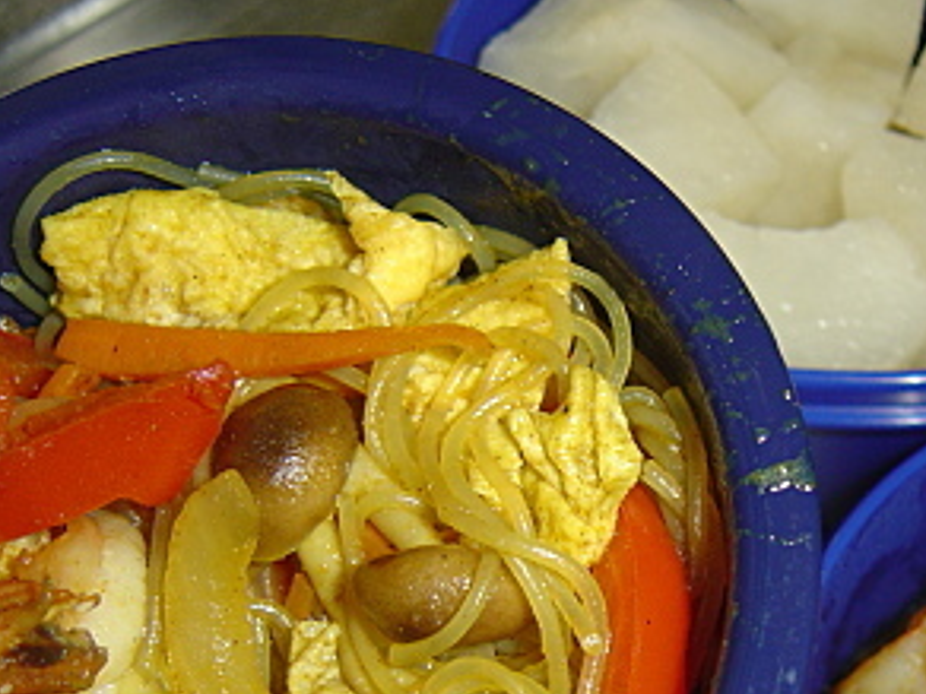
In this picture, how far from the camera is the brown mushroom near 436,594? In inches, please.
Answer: Roughly 8.8 inches.
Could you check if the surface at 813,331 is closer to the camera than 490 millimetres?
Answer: Yes.
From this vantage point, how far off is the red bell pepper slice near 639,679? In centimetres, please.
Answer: Roughly 22.3 centimetres.
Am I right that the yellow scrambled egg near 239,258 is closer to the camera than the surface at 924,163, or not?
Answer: Yes.
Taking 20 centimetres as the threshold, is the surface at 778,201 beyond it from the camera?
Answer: Yes.
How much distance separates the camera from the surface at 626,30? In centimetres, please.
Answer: Roughly 32.0 centimetres.
